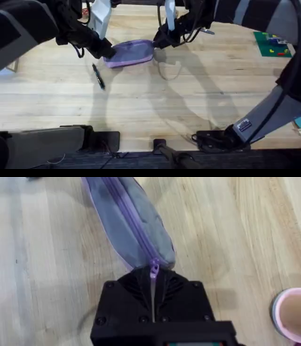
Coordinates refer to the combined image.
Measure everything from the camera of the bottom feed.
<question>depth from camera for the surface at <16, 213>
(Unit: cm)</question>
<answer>~29.9 cm</answer>
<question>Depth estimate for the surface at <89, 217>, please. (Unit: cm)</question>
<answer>~29.6 cm</answer>
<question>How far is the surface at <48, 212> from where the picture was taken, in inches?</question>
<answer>~11.7 in</answer>
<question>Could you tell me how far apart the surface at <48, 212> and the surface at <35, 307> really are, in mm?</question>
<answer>~161 mm</answer>
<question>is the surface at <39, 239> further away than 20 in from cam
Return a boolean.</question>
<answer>false</answer>
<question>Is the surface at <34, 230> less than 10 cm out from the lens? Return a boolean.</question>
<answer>false</answer>
